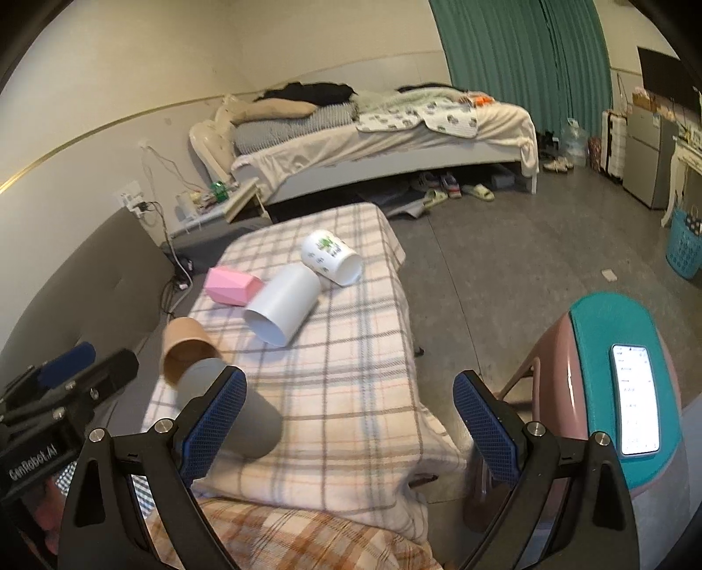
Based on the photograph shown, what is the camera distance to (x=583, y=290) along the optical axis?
82.3 cm

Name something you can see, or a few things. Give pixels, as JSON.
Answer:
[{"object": "lit phone", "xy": [636, 399]}, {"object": "teal seat", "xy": [614, 333]}]

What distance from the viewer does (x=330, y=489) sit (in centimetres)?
19.8

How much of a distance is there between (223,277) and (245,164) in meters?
1.41

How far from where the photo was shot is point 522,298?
2.978ft

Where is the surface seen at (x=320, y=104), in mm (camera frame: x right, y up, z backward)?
(-206, 1271, -1476)

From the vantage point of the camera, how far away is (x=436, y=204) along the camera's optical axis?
1.59 m

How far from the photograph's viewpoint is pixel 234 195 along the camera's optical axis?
1250 millimetres

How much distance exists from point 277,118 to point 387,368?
1845 mm

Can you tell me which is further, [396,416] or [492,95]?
[492,95]

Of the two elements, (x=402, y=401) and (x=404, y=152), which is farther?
(x=404, y=152)

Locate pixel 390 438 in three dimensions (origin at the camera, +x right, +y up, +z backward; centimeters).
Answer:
(3.7, -13.5, -22.5)

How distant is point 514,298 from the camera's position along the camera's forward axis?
92.0cm

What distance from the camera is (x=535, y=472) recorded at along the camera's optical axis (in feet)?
0.15

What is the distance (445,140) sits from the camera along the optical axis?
1313 millimetres

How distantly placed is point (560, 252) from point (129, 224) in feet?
6.39

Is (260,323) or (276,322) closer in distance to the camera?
(276,322)

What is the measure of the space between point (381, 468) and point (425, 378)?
2.111ft
